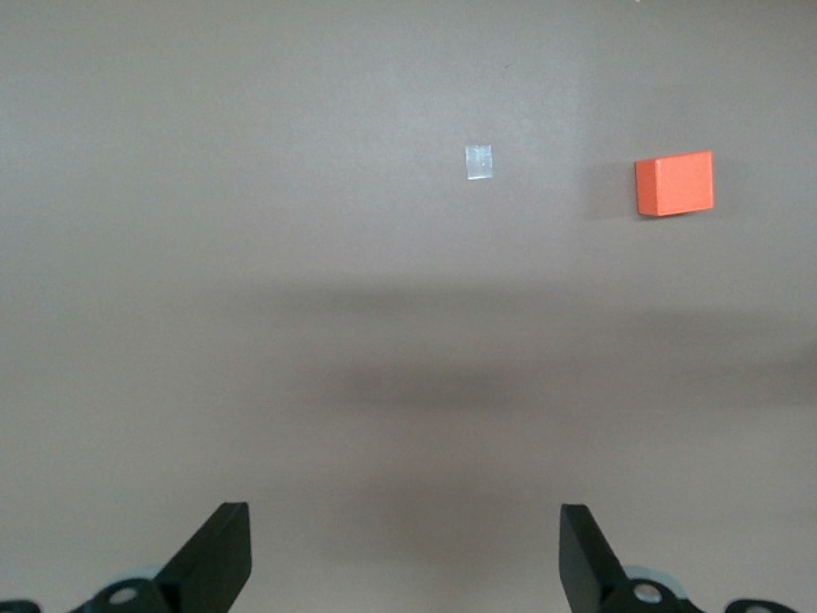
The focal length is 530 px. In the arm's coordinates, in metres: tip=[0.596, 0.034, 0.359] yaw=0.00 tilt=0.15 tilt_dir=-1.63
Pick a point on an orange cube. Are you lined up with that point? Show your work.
Orange cube: pixel (674, 185)
Where the gripper would land: (431, 290)
Gap right in the image ≈ 0.213 m
Gap up in the image ≈ 0.097 m
Image right, in the arm's axes = (cos(yaw), sin(yaw)) = (cos(0.00), sin(0.00)) = (1.000, 0.000)
Image up, in the arm's axes = (-sin(yaw), cos(yaw)) = (0.000, 1.000)
Move = gap right × image right + gap up × image up = 0.213 × (1.000, 0.000) + 0.097 × (0.000, 1.000) = (0.213, 0.097) m
New position = tip + move = (0.596, 0.034) + (0.213, 0.097) = (0.809, 0.131) m
Length of the move = √(0.213² + 0.097²) = 0.234 m
Lined up (within 0.02 m)? 0.234 ≥ 0.02, so no
